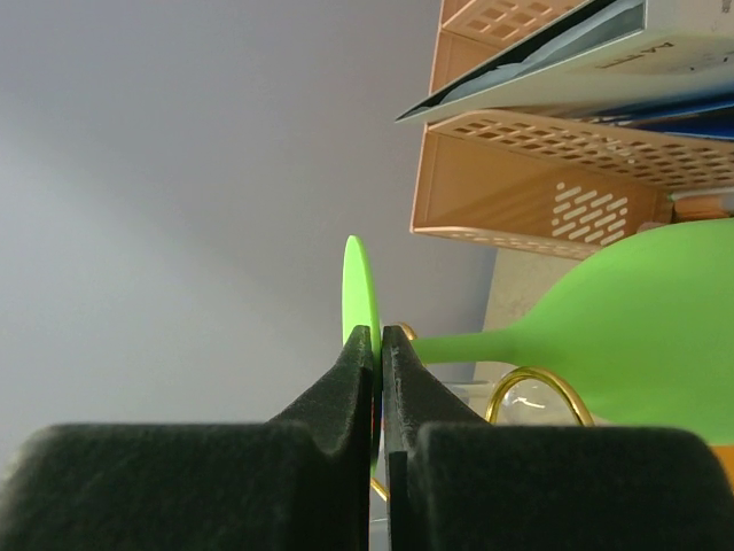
(1) what is distance of the point at [197, 388] to the camera
Answer in m. Leave out the unit.
Solution: 0.684
(2) How far is the point at [400, 366] away from the point at [424, 373]? Answer in m. Leave out the unit.
Solution: 0.006
(3) Work out how far the point at [327, 397] is from the camera's viewpoint. Answer in m. Leave out the unit.
Solution: 0.090
